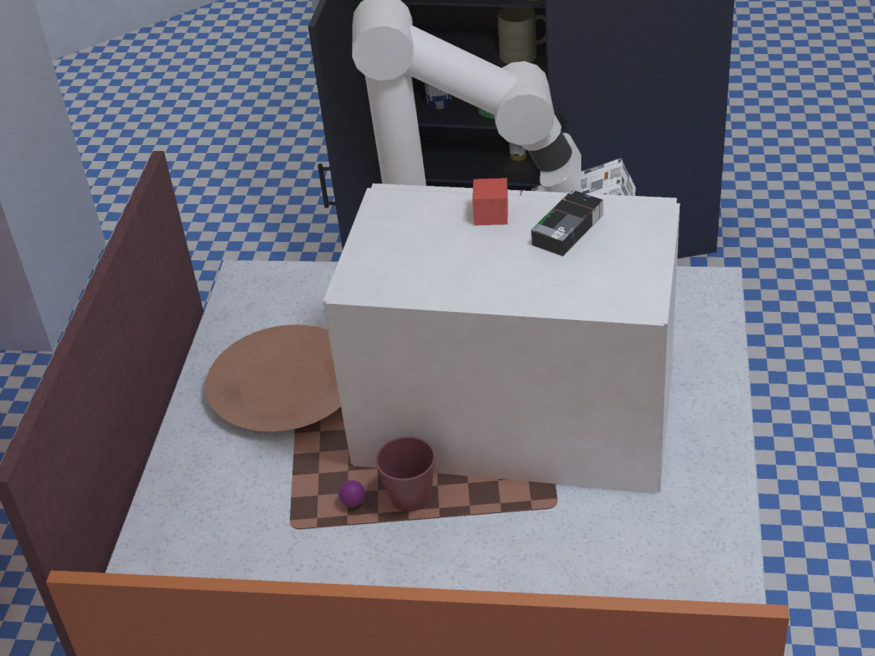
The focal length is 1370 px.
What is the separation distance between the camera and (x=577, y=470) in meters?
2.023

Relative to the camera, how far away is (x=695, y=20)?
297.7 centimetres

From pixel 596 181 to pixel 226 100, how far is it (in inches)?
83.90

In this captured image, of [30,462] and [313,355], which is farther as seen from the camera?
[313,355]

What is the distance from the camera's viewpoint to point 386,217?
2.040 m

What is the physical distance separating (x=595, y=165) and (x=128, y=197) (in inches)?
53.68

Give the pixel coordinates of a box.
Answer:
[566,222]

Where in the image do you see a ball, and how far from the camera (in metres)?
(351, 493), 2.021 metres

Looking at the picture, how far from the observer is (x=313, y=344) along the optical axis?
2317mm

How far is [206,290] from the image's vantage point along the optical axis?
345.6 cm

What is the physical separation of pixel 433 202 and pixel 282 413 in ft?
1.416

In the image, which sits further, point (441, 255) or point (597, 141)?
point (597, 141)

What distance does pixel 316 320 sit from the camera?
7.823ft

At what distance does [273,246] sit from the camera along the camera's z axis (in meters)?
3.575

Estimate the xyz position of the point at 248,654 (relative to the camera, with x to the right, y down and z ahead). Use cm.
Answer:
(-25.8, 44.5, 187.1)

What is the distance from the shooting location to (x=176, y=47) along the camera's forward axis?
441.8 centimetres

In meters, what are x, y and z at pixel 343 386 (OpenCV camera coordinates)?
(-0.137, 0.085, 2.001)

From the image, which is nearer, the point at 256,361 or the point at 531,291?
the point at 531,291

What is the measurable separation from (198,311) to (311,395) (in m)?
0.475
